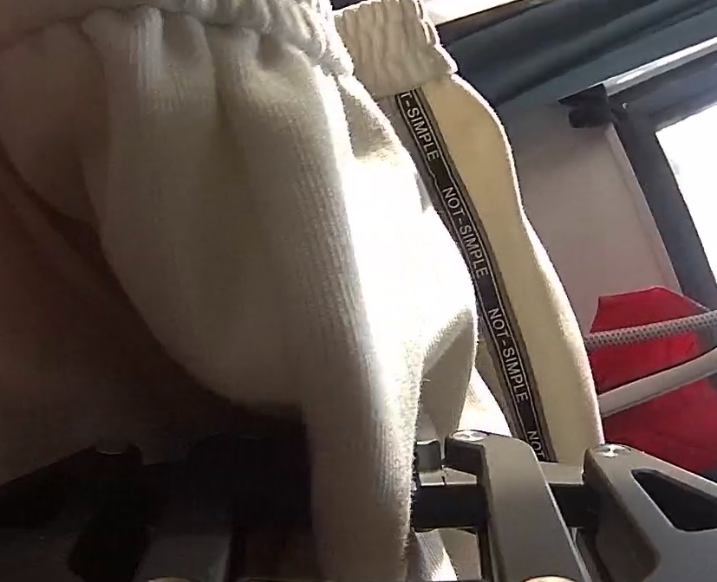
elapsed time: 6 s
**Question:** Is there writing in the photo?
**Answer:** Yes, there is lettering printed on a dark strip.

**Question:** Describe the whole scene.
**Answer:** A pale, cream-coloured garment with gathered, elastic-looking edges fills much of the view, lit by strong sunlight. Dark grey gripper parts run along the bottom. Something red, pale bars and a bright window-like area are on the right.

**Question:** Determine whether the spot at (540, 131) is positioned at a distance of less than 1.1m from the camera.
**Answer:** no

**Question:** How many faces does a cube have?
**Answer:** A cube has six faces.

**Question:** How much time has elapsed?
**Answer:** The elapsed time is 6 s.

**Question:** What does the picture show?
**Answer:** It shows a close view of a cream garment hanging in front of a gripper in bright light.

